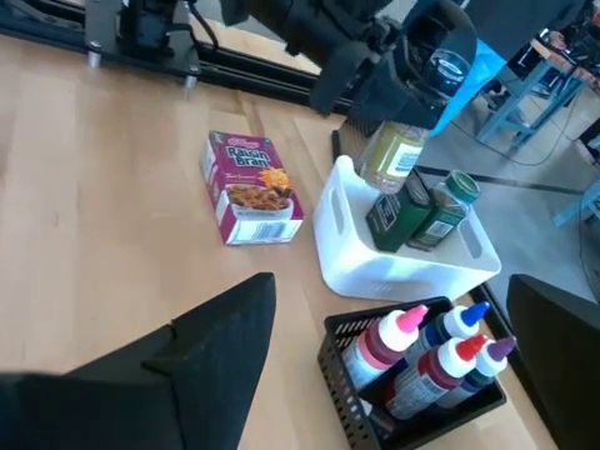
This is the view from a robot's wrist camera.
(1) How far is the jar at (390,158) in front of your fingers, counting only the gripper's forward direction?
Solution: approximately 0.288 m
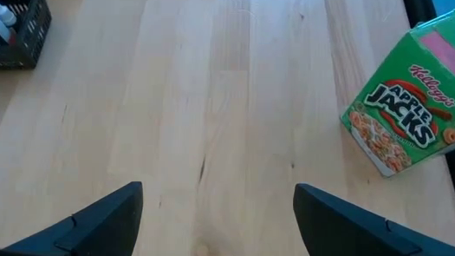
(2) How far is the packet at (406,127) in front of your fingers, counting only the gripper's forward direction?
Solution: approximately 0.111 m
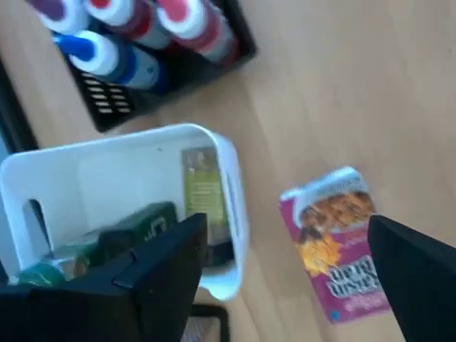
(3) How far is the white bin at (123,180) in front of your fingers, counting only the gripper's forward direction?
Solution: approximately 0.207 m
